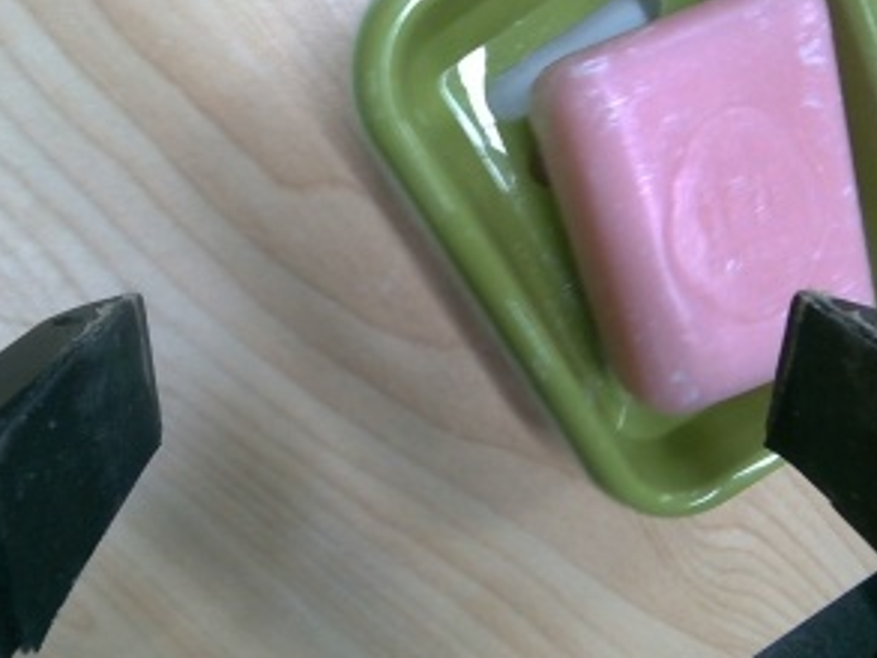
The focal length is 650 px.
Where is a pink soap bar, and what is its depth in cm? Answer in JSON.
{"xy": [689, 127], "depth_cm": 12.0}
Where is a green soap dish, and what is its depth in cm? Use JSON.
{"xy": [429, 16], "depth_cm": 11.0}
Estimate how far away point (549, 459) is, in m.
0.179
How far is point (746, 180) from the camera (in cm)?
12.4
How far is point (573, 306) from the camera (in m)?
0.157
